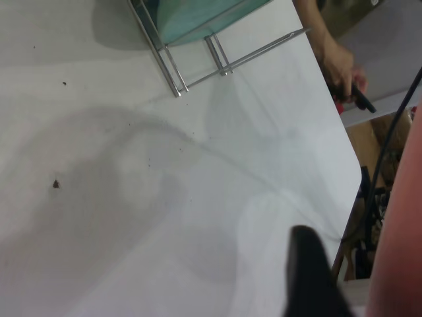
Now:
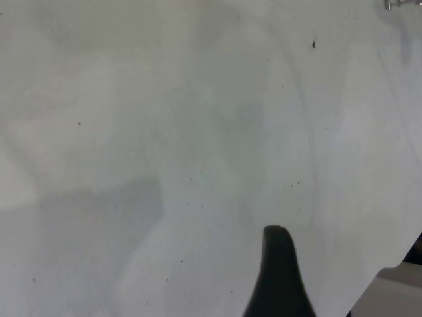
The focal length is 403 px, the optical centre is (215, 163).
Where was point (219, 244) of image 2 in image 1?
out of view
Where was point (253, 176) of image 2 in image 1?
out of view
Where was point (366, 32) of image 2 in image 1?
[153, 133]
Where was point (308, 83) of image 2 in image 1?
[60, 235]
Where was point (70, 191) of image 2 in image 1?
out of view
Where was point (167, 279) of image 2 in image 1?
out of view
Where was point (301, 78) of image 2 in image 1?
[44, 235]
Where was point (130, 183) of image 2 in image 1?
out of view
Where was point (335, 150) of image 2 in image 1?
[144, 292]
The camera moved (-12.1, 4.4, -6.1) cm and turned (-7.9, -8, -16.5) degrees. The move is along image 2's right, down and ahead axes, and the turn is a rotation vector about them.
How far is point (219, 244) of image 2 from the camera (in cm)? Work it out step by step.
Same point in image 1: out of view, so can't triangulate
Estimated depth: about 23.2 cm
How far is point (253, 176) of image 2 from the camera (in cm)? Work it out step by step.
Same point in image 1: out of view, so can't triangulate
Estimated depth: about 25.1 cm
